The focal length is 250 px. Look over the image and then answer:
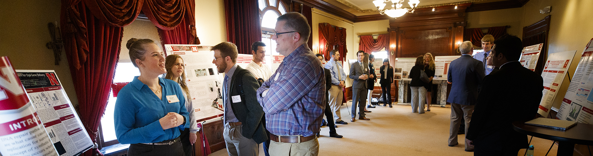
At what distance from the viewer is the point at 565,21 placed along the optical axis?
4.27m

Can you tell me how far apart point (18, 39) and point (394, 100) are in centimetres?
826

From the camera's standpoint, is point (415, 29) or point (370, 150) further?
point (415, 29)

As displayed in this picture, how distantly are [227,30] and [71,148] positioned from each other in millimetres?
2824

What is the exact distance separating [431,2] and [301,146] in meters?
7.88

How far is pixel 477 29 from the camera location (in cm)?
766

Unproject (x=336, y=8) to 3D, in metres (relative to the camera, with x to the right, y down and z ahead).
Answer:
(1.23, -2.13, 7.66)

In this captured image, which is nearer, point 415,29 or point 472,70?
point 472,70

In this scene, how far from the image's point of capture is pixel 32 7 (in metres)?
2.23

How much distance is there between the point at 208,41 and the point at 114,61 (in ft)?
4.48

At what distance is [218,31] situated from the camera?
13.2 ft

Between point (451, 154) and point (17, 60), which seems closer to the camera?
point (17, 60)

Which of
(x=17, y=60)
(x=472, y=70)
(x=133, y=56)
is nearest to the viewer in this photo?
(x=133, y=56)

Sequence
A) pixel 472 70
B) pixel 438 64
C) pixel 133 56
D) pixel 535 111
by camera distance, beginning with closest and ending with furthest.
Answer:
pixel 133 56 < pixel 535 111 < pixel 472 70 < pixel 438 64

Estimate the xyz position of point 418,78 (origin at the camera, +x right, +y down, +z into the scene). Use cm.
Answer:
(287, 0, 589)

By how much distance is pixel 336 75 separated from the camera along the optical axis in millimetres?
4992

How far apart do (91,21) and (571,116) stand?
4.90m

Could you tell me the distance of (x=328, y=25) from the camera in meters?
7.42

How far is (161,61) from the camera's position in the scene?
58.6 inches

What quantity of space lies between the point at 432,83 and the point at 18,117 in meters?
7.45

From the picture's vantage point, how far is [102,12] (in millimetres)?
2482

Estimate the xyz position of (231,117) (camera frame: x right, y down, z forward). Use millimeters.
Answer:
(-533, 324, 2039)

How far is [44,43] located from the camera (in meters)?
2.32
